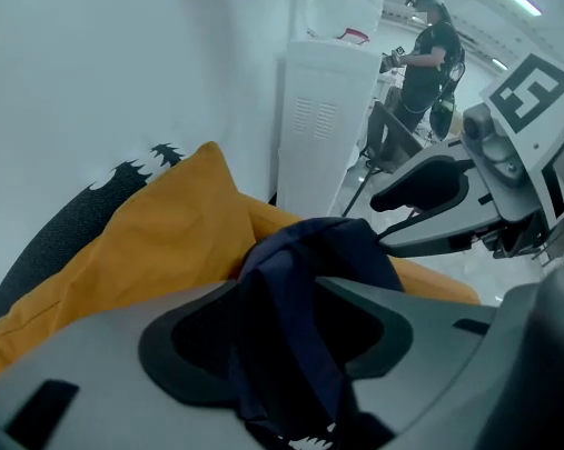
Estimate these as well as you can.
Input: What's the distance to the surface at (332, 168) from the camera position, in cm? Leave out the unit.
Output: 63
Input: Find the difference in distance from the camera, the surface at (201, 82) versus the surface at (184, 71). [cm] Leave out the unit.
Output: 5
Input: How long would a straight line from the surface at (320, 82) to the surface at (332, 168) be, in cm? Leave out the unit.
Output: 32
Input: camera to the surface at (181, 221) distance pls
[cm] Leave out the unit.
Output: 15
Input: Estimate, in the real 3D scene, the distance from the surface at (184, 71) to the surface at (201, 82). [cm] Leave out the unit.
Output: 5
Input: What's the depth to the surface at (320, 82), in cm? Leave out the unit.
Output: 40
